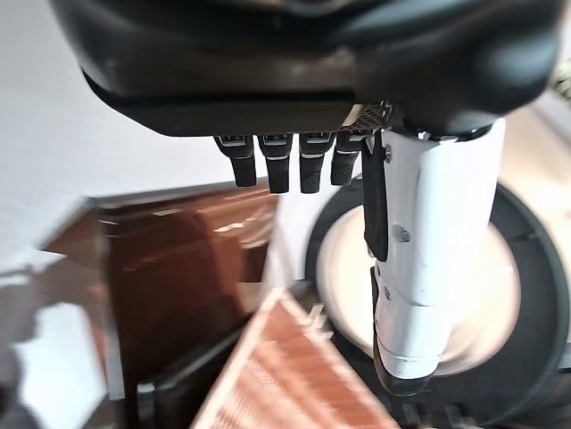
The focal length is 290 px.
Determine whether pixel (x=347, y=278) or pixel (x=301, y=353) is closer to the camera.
pixel (x=301, y=353)
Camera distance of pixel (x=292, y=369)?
about 418 mm
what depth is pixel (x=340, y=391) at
about 422 mm
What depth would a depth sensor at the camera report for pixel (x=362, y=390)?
about 417 mm
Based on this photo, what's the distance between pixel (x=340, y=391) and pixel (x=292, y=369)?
about 80 mm
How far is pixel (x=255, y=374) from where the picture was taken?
about 371 mm
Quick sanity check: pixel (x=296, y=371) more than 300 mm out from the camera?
yes
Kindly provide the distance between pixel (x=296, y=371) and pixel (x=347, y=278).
about 187 mm
